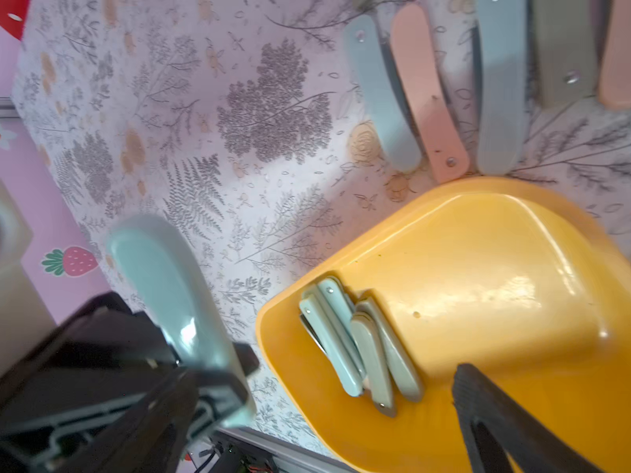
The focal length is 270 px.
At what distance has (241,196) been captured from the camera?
12.25 inches

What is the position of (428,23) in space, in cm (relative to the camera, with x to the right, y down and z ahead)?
(6.8, -12.0, 15.7)

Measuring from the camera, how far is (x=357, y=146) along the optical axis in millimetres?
211

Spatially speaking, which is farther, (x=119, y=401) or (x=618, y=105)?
(x=618, y=105)

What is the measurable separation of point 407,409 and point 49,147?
0.786 m

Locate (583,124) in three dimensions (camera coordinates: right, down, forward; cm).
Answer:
(15.3, -6.0, 14.6)

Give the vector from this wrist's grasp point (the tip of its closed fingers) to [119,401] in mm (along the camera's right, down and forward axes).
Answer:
(-78, 9, 8)

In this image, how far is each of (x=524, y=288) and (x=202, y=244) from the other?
371 millimetres

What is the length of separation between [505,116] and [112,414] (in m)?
0.239

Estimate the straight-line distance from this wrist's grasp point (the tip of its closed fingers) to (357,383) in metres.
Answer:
0.182

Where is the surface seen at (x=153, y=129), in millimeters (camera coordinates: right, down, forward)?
(-213, -132, 356)

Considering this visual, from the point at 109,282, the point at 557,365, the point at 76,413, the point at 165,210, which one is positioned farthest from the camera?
the point at 109,282

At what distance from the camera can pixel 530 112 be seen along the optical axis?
157 millimetres

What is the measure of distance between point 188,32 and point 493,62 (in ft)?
0.919

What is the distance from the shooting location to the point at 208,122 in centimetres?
29.8

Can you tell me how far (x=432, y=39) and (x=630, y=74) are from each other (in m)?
0.102

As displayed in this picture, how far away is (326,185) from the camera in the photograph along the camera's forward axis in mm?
240

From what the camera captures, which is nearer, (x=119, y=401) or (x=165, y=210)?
(x=119, y=401)

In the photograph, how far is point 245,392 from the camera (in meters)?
0.110

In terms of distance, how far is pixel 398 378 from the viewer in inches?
9.84

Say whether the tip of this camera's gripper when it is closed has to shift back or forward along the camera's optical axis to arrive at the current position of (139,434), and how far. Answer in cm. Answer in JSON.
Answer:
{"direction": "back", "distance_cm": 2.5}

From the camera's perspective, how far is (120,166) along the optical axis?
0.439 meters

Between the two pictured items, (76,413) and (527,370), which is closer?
(76,413)

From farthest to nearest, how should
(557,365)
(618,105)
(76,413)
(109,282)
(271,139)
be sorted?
(109,282) > (271,139) > (557,365) > (618,105) > (76,413)

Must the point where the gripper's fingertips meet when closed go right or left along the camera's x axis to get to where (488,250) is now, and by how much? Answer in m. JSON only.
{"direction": "right", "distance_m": 0.118}

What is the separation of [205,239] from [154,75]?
195mm

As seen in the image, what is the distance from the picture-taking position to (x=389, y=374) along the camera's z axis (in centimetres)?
25.7
